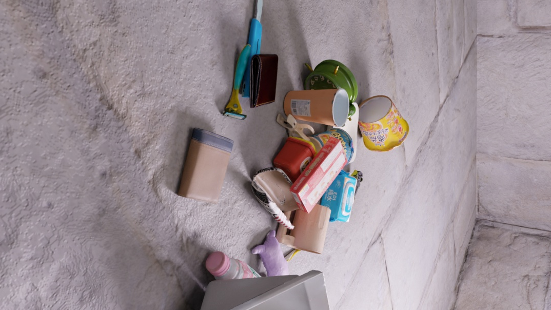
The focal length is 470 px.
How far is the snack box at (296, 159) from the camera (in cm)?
100.1
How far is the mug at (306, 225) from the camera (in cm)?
106.6
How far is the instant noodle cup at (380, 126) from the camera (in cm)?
132.7
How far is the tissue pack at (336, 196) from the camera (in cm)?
122.1
